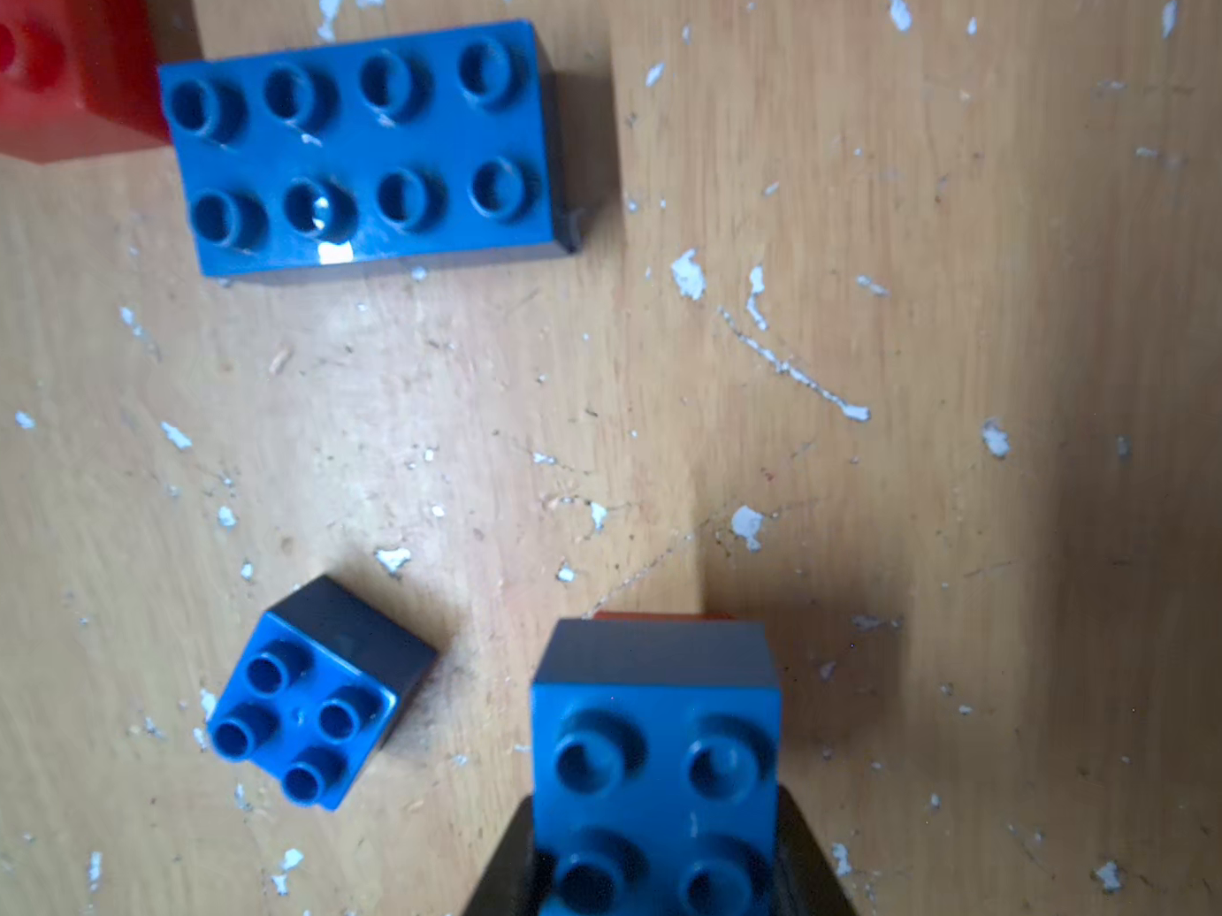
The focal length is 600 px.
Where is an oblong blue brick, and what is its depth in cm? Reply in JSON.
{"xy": [656, 823], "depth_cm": 7.7}
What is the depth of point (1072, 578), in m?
0.124
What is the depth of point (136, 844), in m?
0.154
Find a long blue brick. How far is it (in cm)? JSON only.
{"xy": [363, 149], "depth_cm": 9.7}
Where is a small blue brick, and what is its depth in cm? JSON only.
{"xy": [316, 694], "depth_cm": 12.0}
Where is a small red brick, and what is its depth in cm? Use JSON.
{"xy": [14, 60], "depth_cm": 9.6}
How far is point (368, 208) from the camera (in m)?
0.099
